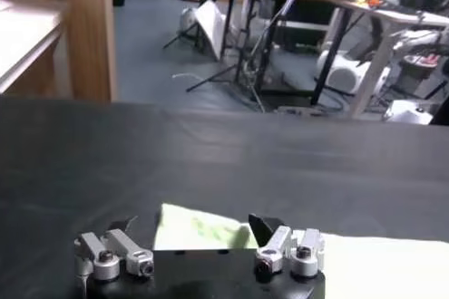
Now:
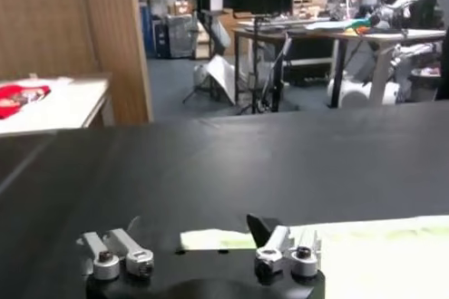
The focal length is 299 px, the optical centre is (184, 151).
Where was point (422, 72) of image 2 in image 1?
[414, 60]
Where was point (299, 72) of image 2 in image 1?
[292, 34]
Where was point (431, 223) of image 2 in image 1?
out of view
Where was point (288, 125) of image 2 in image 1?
[285, 139]
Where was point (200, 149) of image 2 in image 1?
[148, 166]
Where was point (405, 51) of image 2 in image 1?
[411, 35]
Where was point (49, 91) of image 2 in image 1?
out of view
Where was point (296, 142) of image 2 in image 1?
[293, 176]
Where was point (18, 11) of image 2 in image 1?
out of view
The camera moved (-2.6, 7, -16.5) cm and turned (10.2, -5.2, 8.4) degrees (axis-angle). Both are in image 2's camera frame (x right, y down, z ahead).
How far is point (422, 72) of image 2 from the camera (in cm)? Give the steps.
In image 1: (414, 60)
Lens distortion: small
Corrected for the turn = (414, 60) rotated by (-10.2, 5.2, -8.4) degrees = (435, 76)
Disparity in x = 435 - 422 = 13 px
Pixels from centre = 435 - 184 = 251 px
Depth = (focal length * move right - pixels from centre * move ahead) / disparity = (299 * (-2.6) - 251 * (-16.5)) / 13 = (-777.4 - (-4141.5)) / 13 = 3364.1 / 13 = 258.8 cm
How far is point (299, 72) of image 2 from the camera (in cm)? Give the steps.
In image 1: (292, 34)
Lens distortion: small
Corrected for the turn = (292, 34) rotated by (-10.2, 5.2, -8.4) degrees = (302, 73)
Disparity in x = 302 - 299 = 3 px, too small to triangulate
Depth: about 377.9 cm
